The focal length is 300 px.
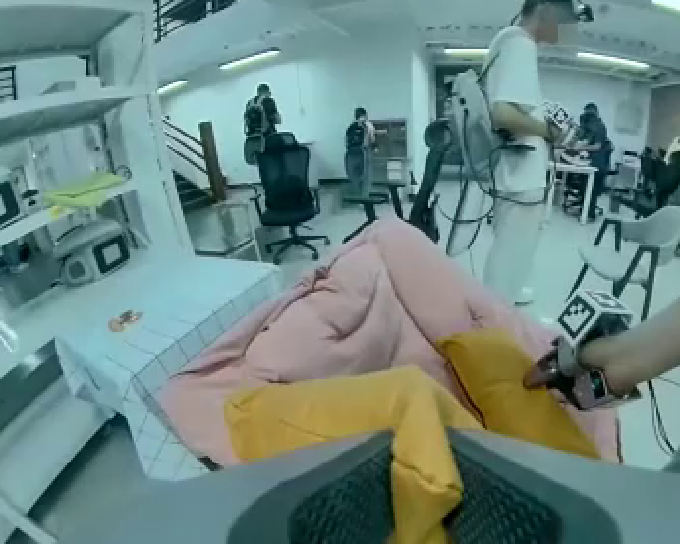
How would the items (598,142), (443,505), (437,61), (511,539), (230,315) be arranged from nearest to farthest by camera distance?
(511,539) < (443,505) < (230,315) < (598,142) < (437,61)

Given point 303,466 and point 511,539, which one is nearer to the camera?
point 511,539

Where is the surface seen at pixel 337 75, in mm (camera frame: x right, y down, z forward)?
(-159, -2955, 4137)

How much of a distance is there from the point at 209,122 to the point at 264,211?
7.692 feet

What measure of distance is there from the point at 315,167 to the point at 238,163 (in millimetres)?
1383

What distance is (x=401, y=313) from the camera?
648 mm

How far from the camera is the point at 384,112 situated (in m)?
4.140

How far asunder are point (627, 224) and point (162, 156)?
8.675 feet

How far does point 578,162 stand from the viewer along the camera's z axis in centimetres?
275.9

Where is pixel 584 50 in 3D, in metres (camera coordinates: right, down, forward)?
(3.512, -3.622, 3.013)

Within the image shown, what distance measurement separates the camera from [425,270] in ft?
2.171

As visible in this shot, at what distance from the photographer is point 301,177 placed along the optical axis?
2.857 metres

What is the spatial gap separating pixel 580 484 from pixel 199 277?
1194 millimetres

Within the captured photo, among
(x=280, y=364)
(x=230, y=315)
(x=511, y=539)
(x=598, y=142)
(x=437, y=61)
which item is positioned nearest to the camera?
(x=511, y=539)

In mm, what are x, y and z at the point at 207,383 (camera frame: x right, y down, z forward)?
(-143, 114, 301)

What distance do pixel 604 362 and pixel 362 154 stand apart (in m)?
3.774

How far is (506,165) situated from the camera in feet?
3.373

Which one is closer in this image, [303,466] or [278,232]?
[303,466]

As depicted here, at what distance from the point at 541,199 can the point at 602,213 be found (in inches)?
144.11

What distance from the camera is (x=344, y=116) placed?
4355mm

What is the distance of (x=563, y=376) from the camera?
330 millimetres

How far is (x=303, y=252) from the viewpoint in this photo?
2.900m

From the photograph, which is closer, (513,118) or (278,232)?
(513,118)
